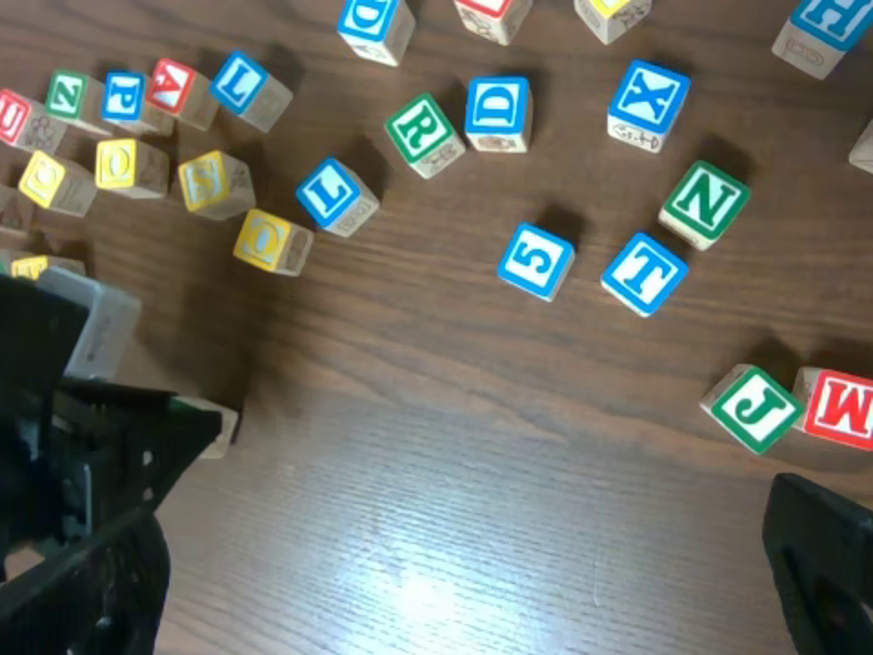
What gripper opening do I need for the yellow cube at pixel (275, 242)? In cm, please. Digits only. 3.9
